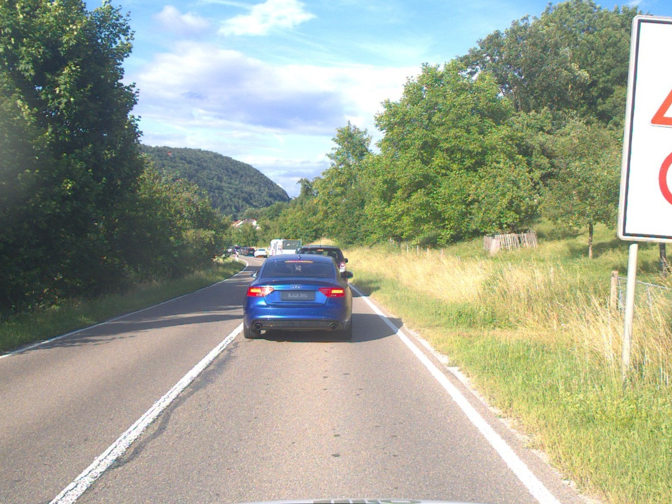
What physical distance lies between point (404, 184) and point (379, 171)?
203 cm

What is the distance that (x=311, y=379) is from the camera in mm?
7835

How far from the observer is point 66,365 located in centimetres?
860

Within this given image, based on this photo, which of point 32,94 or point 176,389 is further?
point 32,94

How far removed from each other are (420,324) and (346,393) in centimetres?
641

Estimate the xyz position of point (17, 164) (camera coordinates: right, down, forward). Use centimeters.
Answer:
(-621, -163, 1319)

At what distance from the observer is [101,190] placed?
15.6 meters

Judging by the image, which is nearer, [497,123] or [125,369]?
[125,369]

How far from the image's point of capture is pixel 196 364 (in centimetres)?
875

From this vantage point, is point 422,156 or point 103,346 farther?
point 422,156

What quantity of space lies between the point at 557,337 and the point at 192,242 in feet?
102

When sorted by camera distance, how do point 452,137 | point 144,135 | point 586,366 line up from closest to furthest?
point 586,366 → point 144,135 → point 452,137

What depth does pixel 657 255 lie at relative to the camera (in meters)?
6.90

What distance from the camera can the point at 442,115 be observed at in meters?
43.6

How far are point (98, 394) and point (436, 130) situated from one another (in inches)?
1492

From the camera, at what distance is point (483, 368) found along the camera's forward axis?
8.46 m

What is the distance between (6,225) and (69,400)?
7.73 m

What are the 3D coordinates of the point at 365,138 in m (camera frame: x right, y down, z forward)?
(3.34, -12.35, 77.68)

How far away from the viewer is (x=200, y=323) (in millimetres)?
13489

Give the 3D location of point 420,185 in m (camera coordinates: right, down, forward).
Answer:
(5.82, -4.40, 46.86)

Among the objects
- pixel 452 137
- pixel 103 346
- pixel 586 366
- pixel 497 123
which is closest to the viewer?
pixel 586 366

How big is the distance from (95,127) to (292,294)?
28.1 ft

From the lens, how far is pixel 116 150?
53.1ft
